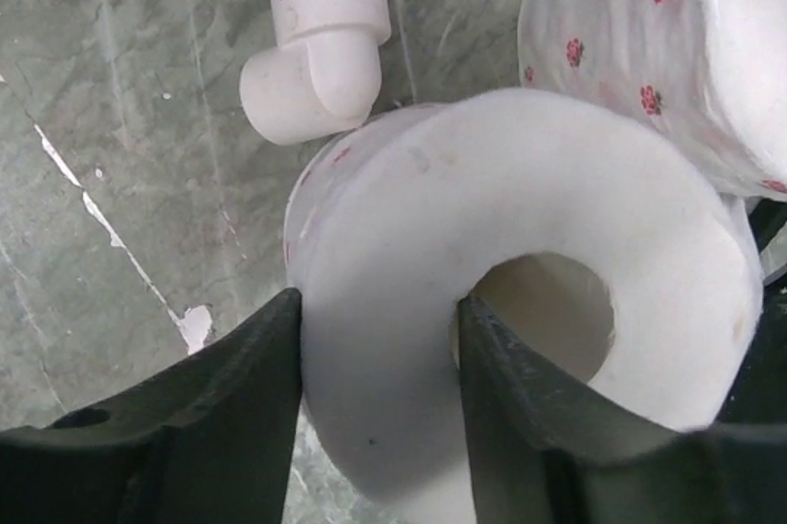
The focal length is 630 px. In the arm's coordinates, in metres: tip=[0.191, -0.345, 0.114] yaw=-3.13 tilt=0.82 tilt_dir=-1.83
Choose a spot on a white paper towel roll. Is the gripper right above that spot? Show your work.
White paper towel roll: at (490, 179)
Where the gripper would land: (383, 304)
Offset right in the picture ≈ 0.019 m
Offset up in the picture ≈ 0.031 m
Picture right, in the arm's axes = (cos(yaw), sin(yaw)) = (cos(-3.13), sin(-3.13)) = (-1.000, -0.012)
Picture up, in the arm's axes = (-sin(yaw), cos(yaw)) = (0.012, -1.000)
Move = offset right * picture right + offset up * picture up = 0.019 * (-1.000, -0.012) + 0.031 * (0.012, -1.000) = (-0.019, -0.031) m
Target = tip + move = (0.191, -0.345) + (-0.019, -0.031) = (0.172, -0.376) m
Length of the move = sqrt((-0.019)^2 + (-0.031)^2) = 0.036 m
Lined up (within 0.02 m)? 0.036 >= 0.02, so no
